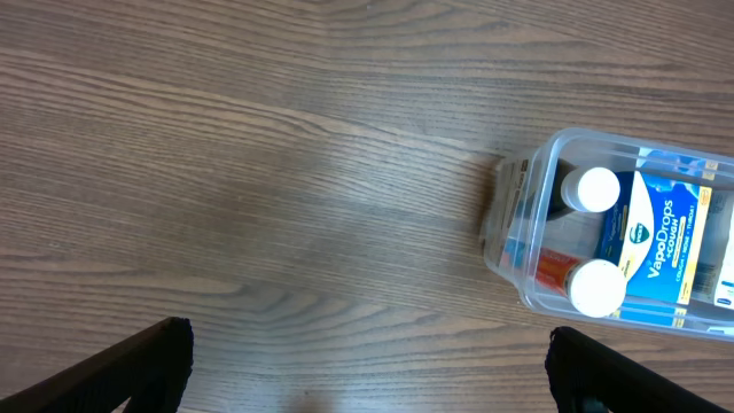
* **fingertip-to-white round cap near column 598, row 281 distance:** 18.2 centimeters
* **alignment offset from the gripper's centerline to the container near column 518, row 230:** 11.1 centimeters right, 6.3 centimeters down
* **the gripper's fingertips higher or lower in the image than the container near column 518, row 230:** lower
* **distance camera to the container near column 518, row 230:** 27.4 centimeters
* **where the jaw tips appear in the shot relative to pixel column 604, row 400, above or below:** above
